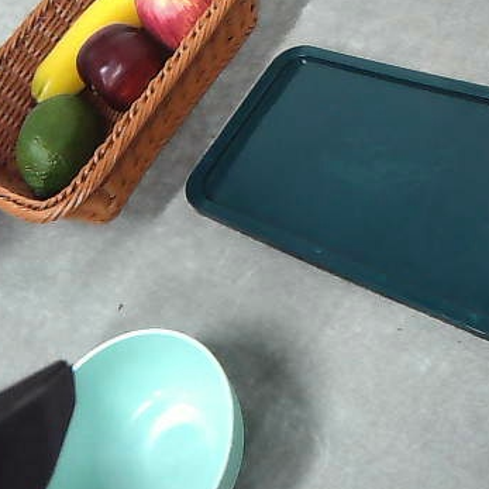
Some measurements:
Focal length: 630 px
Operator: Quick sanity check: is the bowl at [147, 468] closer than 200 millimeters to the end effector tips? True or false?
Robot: false
